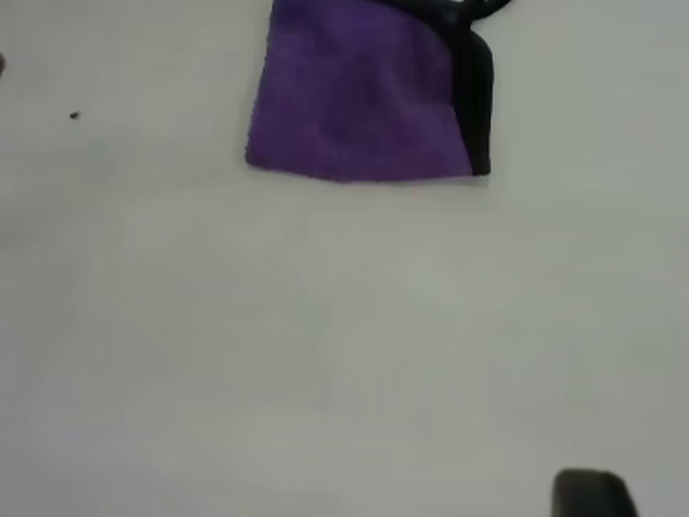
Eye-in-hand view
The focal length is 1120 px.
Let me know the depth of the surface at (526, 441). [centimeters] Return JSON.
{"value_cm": 49.0}

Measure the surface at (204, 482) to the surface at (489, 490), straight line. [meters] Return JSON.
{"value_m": 0.121}

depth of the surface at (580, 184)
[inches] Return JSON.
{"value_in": 22.0}

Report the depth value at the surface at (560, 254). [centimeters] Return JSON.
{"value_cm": 53.8}

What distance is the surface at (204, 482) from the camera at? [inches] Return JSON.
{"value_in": 19.0}

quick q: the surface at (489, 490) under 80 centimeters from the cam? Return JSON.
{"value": true}

